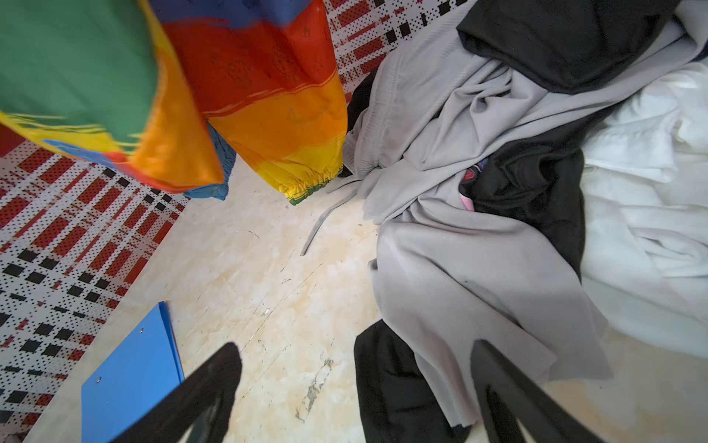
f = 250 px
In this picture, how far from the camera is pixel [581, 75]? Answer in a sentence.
Along the camera's viewing axis, pixel [581, 75] is 6.9 inches out.
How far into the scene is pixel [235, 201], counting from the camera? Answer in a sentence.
Pixel [235, 201] appears at a camera distance of 23.0 inches.
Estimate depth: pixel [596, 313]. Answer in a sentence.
Looking through the camera, pixel [596, 313] is about 6.7 inches away.
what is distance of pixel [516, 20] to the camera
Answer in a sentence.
Looking through the camera, pixel [516, 20] is about 7.6 inches away.
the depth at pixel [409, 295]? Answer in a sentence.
From the lens, pixel [409, 295] is about 8.3 inches away.
